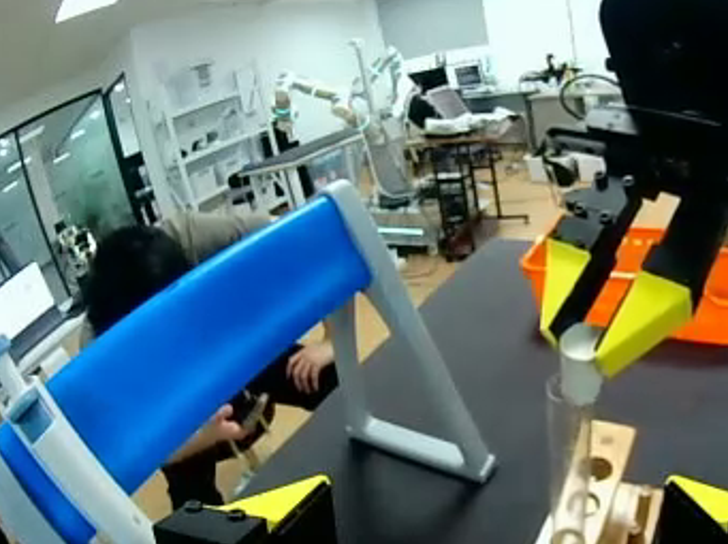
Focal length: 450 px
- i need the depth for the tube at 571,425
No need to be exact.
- 0.16 m.
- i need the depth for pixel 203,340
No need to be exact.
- 0.24 m.
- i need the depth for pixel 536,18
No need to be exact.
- 4.52 m.
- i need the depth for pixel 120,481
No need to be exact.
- 0.19 m.
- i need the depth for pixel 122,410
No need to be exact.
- 0.20 m.
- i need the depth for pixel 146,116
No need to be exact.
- 4.06 m.
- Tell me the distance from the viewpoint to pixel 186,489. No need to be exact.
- 0.90 m.
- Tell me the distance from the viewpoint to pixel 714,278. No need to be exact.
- 0.48 m.
